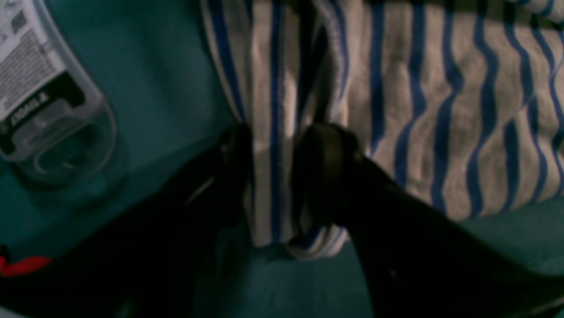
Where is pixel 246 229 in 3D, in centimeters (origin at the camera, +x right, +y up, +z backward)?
(-1.9, -3.2, -11.3)

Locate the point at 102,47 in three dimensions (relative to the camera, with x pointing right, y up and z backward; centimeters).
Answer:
(-7.5, 4.6, -9.6)

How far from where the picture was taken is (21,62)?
8.1 cm

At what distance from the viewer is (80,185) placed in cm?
10.6

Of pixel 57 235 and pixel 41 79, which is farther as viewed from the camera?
pixel 57 235

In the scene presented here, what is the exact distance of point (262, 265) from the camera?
0.119 m

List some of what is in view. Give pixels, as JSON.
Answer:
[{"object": "clear plastic bottle", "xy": [48, 106]}]

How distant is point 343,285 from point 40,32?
163 millimetres

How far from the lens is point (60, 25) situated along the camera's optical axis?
0.092m

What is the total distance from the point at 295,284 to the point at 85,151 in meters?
0.115

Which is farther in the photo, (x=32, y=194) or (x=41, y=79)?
(x=32, y=194)

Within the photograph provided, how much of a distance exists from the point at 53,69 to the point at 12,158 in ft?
0.144

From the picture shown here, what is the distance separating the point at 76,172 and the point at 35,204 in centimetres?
2.6

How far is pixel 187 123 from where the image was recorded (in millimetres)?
104

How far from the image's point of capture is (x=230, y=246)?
0.115m

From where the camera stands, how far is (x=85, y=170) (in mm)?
104

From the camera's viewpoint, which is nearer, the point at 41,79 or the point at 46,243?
the point at 41,79

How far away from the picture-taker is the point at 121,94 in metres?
0.100
